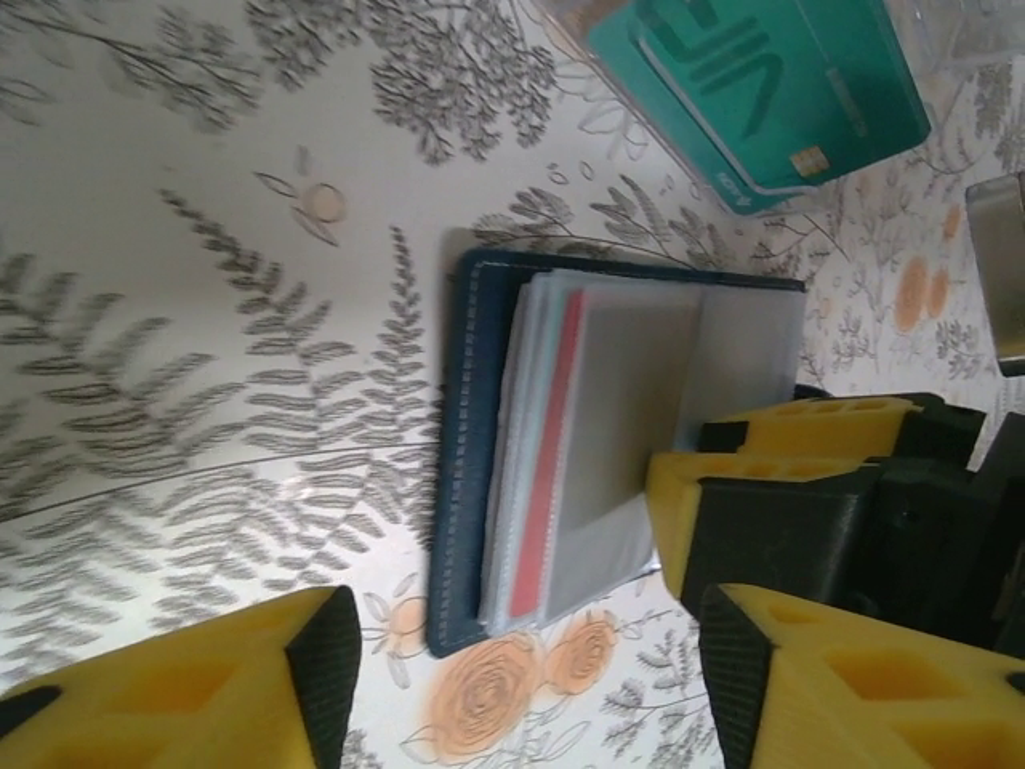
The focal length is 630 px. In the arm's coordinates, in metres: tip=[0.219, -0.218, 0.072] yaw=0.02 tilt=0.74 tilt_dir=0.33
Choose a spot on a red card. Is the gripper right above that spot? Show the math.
Red card: at (561, 409)
Where the gripper would land: (351, 493)
Error right in the image ≈ 0.050 m
Error up in the image ≈ 0.012 m
Image right, in the arm's axes = (cos(yaw), sin(yaw)) = (cos(0.02), sin(0.02)) = (1.000, 0.020)
Image up, in the arm's axes = (-sin(yaw), cos(yaw)) = (-0.020, 1.000)
Move = error right × image right + error up × image up = 0.050 × (1.000, 0.020) + 0.012 × (-0.020, 1.000) = (0.050, 0.013) m
Target = tip + move = (0.219, -0.218) + (0.050, 0.013) = (0.269, -0.205) m
Length of the move = √(0.050² + 0.013²) = 0.052 m
Lined up (within 0.02 m)? 0.052 ≥ 0.02, so no
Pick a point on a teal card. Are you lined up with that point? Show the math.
Teal card: at (753, 82)
Where the gripper would land: (351, 493)
Error right in the image ≈ 0.103 m
Error up in the image ≈ 0.092 m
Image right, in the arm's axes = (cos(yaw), sin(yaw)) = (cos(0.02), sin(0.02)) = (1.000, 0.020)
Image up, in the arm's axes = (-sin(yaw), cos(yaw)) = (-0.020, 1.000)
Move = error right × image right + error up × image up = 0.103 × (1.000, 0.020) + 0.092 × (-0.020, 1.000) = (0.101, 0.094) m
Target = tip + move = (0.219, -0.218) + (0.101, 0.094) = (0.320, -0.124) m
Length of the move = √(0.101² + 0.094²) = 0.138 m
Lined up (within 0.02 m)? 0.138 ≥ 0.02, so no
